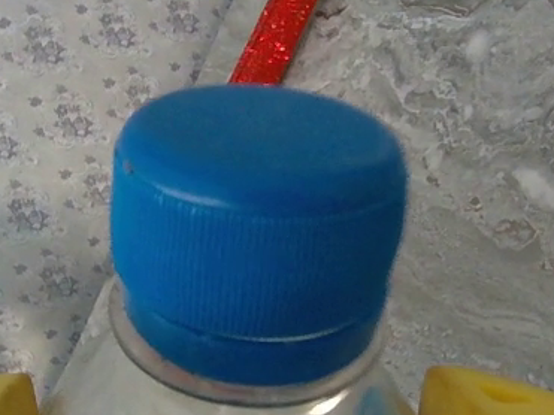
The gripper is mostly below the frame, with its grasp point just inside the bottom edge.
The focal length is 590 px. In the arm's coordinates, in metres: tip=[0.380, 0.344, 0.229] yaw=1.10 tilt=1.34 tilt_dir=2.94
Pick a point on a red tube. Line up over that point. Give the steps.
Red tube: at (277, 27)
Going straight down, the gripper lands: below the image
Error right in the image ≈ -0.103 m
Error up in the image ≈ 0.400 m
Image right, in the arm's axes = (cos(yaw), sin(yaw)) = (cos(1.10), sin(1.10)) = (0.454, 0.891)
Image up, in the arm's axes = (-sin(yaw), cos(yaw)) = (-0.891, 0.454)
Move = error right × image right + error up × image up = -0.103 × (0.454, 0.891) + 0.400 × (-0.891, 0.454) = (-0.403, 0.090) m
New position = tip + move = (0.380, 0.344) + (-0.403, 0.090) = (-0.023, 0.434) m
Distance to move = √((-0.403)² + 0.090²) = 0.413 m
Lined up before moving (within 0.02 m)? 0.413 ≥ 0.02, so no
